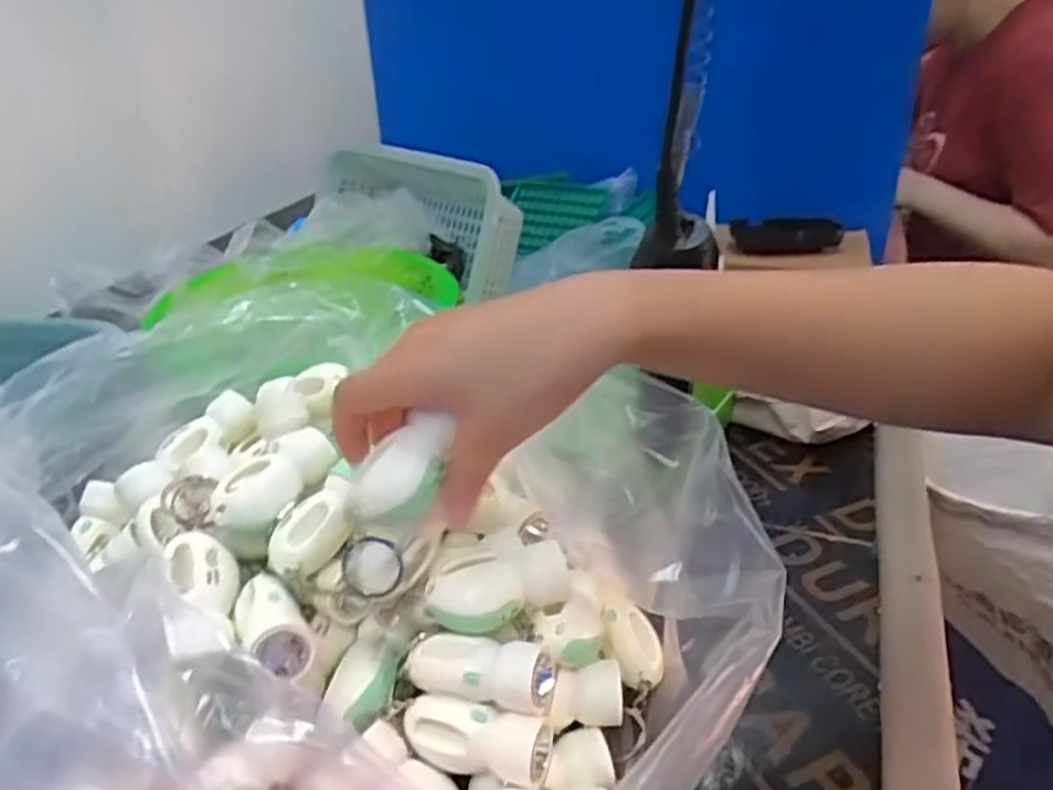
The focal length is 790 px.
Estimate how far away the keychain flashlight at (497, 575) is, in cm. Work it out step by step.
Edges: (425, 611), (563, 553)
True span ≈ 7.0 cm
Apparent span = √((563 − 425)² + (611 − 553)²) = 150 px
Distance from the camera = focal length × true span ÷ apparent span = 790 × 7.0 ÷ 150 = 36.9 cm
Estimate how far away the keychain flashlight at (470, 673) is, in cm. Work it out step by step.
Edges: (410, 653), (555, 686)
True span ≈ 6.8 cm
Apparent span = √((555 − 410)² + (686 − 653)²) = 149 px
Distance from the camera = focal length × true span ÷ apparent span = 790 × 6.8 ÷ 149 = 36.1 cm
